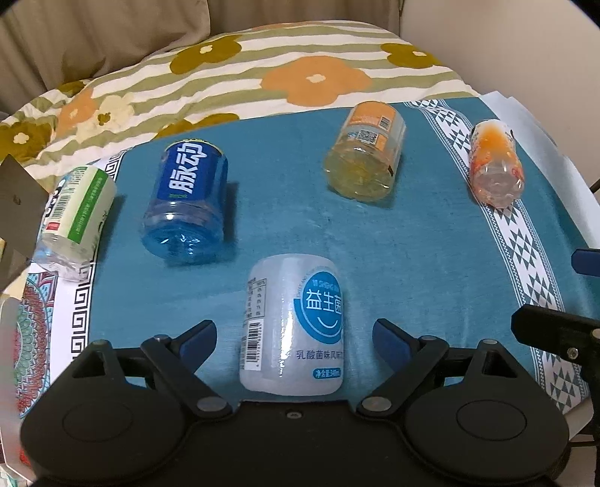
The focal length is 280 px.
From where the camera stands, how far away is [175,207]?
0.176 m

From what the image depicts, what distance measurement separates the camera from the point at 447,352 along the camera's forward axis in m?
0.086

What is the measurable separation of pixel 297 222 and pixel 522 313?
0.182 meters

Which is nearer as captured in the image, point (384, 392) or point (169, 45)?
point (384, 392)

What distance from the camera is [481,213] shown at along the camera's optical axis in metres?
0.229

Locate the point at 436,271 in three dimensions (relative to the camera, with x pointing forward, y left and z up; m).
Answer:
(0.208, -0.116, -0.009)

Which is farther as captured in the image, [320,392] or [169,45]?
[169,45]

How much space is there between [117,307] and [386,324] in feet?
0.713

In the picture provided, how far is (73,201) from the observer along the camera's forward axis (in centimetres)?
19.6

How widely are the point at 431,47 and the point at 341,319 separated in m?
1.263

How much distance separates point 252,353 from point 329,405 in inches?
3.42

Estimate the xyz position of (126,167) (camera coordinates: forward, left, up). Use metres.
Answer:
(0.285, 0.207, 0.114)

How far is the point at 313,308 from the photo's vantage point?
5.61 inches

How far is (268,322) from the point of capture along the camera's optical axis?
143 mm

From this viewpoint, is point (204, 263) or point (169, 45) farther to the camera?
point (169, 45)

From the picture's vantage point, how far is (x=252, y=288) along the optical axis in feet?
0.525

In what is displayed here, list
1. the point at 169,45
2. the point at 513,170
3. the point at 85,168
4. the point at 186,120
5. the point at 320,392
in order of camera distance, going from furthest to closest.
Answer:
the point at 169,45 → the point at 186,120 → the point at 85,168 → the point at 513,170 → the point at 320,392

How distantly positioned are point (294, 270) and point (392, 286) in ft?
0.311

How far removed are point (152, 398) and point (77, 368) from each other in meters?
0.038

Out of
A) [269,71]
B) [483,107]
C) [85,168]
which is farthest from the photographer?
[269,71]

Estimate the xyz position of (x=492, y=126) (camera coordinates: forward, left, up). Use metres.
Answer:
(0.211, -0.204, 0.138)

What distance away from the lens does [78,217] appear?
198 millimetres

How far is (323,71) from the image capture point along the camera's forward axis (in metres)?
0.647
